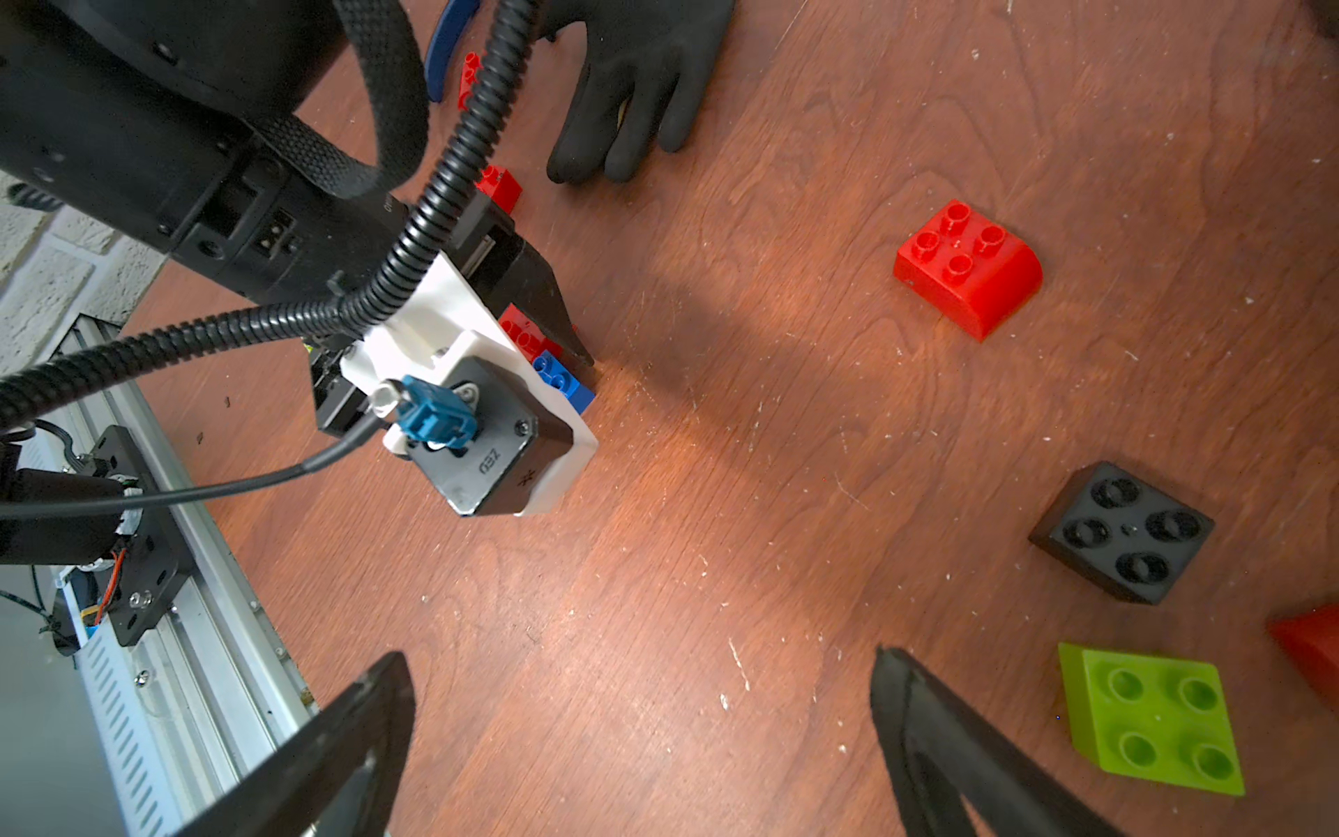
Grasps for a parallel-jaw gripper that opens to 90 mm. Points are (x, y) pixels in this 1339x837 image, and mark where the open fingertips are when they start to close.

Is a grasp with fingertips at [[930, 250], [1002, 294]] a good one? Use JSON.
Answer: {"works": false, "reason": "too_narrow"}

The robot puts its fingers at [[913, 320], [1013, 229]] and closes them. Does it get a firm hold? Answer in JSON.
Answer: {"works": true}

